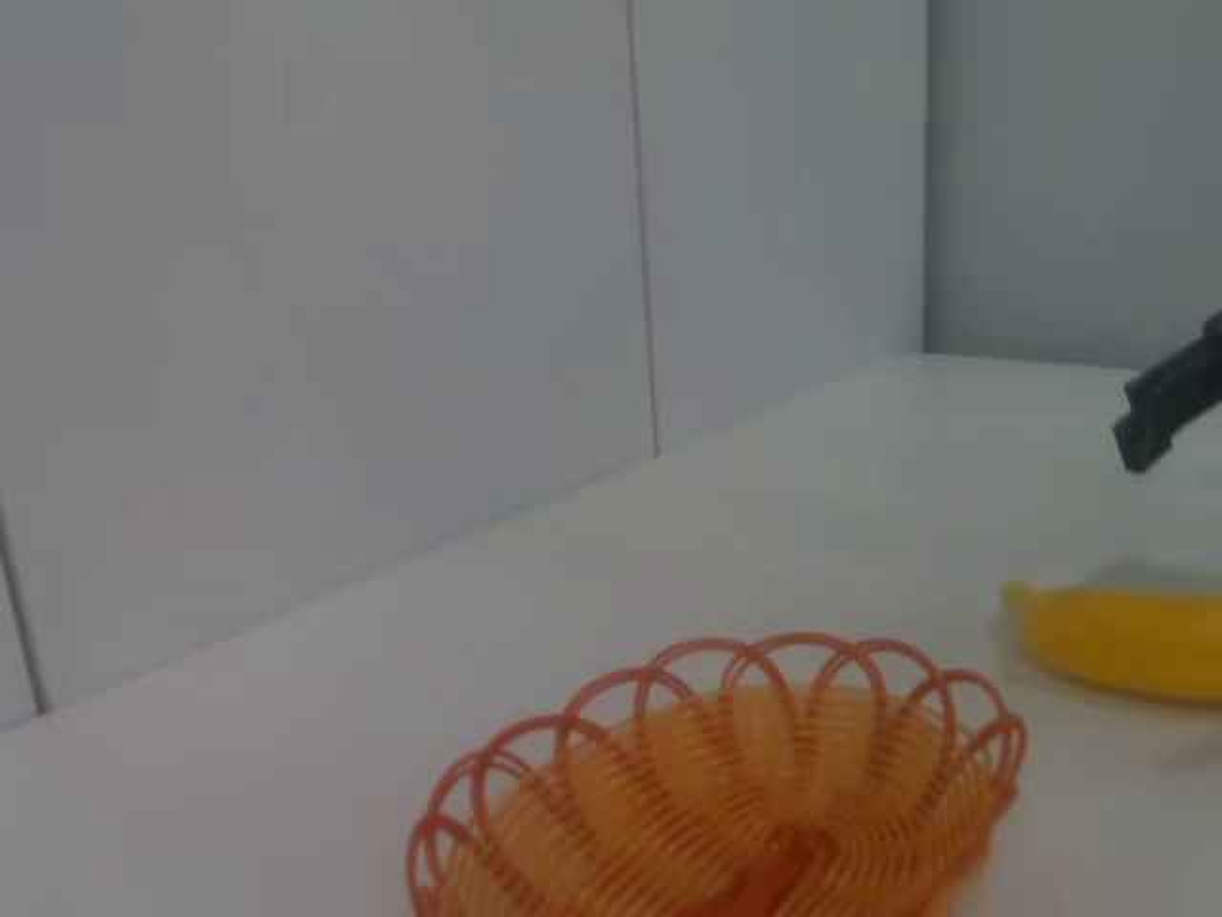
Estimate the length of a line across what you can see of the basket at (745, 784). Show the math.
Actual size ≈ 14.3 cm
Edges: (443, 774), (1018, 774)
Size in the image = 1018 − 443 = 575 px
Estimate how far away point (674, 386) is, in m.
0.724
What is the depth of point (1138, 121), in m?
0.823
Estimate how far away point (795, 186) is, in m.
0.790
